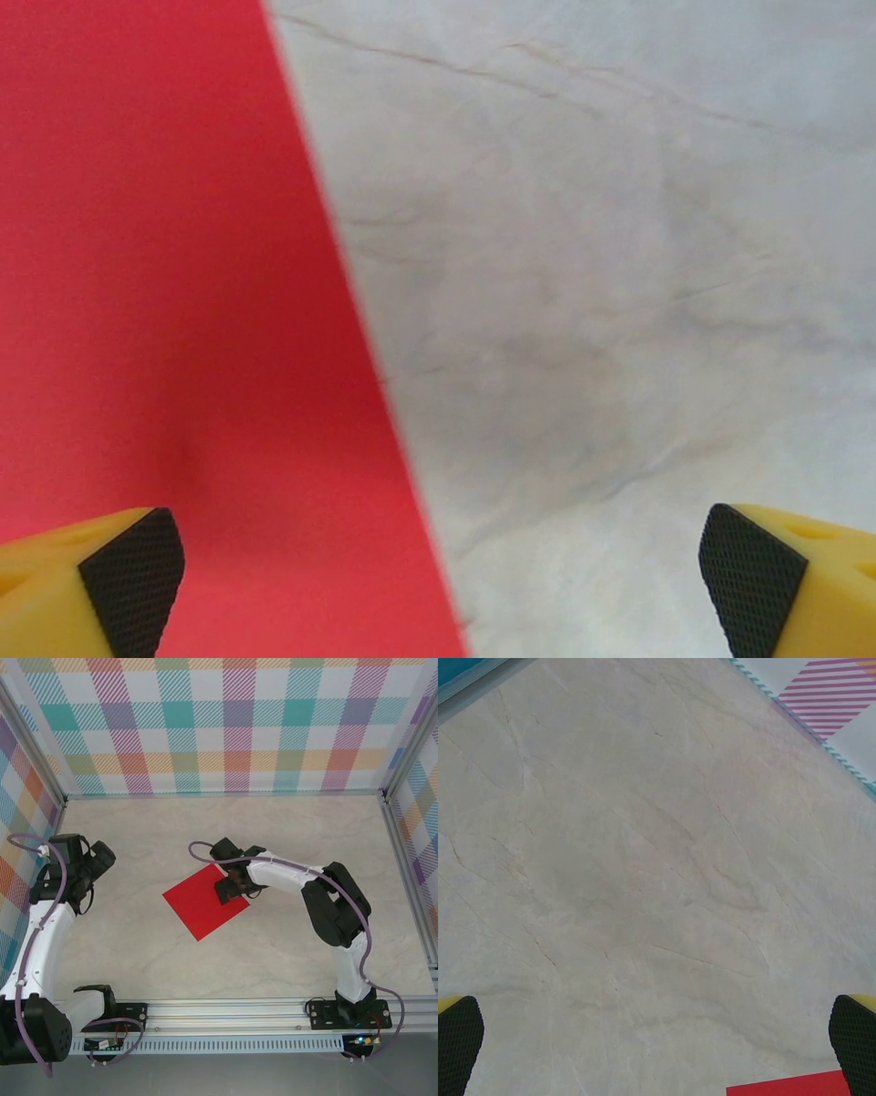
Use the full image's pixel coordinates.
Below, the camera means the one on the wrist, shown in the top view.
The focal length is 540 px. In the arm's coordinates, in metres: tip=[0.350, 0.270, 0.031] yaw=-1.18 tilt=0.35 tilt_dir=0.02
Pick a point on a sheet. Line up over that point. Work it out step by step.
Sheet: pixel (164, 274)
Where the gripper would land: (427, 487)
Offset right in the picture ≈ -0.049 m
Offset up in the picture ≈ 0.044 m
Picture right, in the arm's axes = (cos(yaw), sin(yaw)) = (cos(-1.18), sin(-1.18)) = (0.381, -0.925)
Picture up, in the arm's axes = (-sin(yaw), cos(yaw)) = (0.925, 0.381)
Move = offset right × picture right + offset up × picture up = -0.049 × (0.381, -0.925) + 0.044 × (0.925, 0.381) = (0.022, 0.062) m
Goal = tip + move = (0.350, 0.270) + (0.022, 0.062) = (0.372, 0.332) m
Length of the move = √(0.022² + 0.062²) = 0.066 m
Already lined up (within 0.02 m)? 0.066 ≥ 0.02, so no
